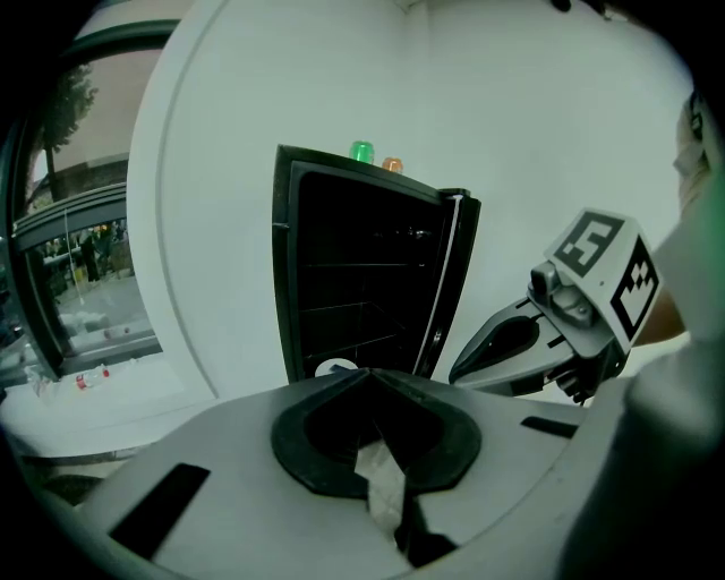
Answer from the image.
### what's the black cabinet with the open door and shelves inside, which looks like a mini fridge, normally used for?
it's normally used for keeping food and drinks cold.

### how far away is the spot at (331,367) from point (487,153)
101.0 centimeters.

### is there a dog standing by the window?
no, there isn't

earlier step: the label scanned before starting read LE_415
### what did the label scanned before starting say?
the label read LE_415.

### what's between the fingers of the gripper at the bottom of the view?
something pale and whitish, hard to tell what

